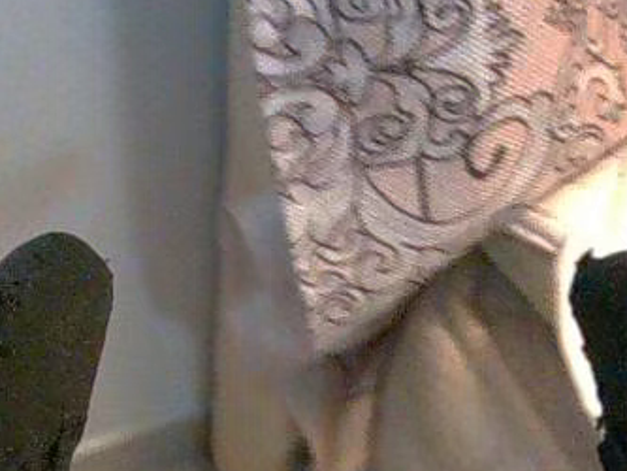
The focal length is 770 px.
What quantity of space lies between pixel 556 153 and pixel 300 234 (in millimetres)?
109

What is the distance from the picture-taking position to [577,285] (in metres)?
0.104

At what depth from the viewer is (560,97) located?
291 mm

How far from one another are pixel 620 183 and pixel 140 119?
280mm

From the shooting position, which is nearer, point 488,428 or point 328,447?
point 488,428

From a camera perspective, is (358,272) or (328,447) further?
(328,447)

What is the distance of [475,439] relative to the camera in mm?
393

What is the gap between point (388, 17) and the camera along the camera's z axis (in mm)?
240

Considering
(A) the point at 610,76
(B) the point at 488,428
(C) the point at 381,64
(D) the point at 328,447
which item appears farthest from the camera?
(D) the point at 328,447

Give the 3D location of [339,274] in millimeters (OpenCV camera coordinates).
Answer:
(10, 16, 317)

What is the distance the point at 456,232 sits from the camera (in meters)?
0.305

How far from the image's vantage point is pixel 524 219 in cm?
32.9

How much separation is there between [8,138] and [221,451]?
47.7 centimetres

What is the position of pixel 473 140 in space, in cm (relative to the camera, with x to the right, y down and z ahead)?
(5.7, -3.4, 27.7)

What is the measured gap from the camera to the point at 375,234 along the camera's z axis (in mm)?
292

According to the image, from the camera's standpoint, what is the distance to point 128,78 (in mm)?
445

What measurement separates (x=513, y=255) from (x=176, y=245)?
0.989ft

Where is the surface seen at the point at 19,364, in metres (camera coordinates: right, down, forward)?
(-0.028, 0.012, 0.073)

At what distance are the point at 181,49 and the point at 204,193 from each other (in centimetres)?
12.9

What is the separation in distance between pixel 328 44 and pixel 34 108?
0.251 m

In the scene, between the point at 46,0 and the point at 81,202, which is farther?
the point at 81,202

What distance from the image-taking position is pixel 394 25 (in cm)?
24.1

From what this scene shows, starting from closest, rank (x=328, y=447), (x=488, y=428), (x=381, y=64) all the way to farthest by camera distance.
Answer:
1. (x=381, y=64)
2. (x=488, y=428)
3. (x=328, y=447)
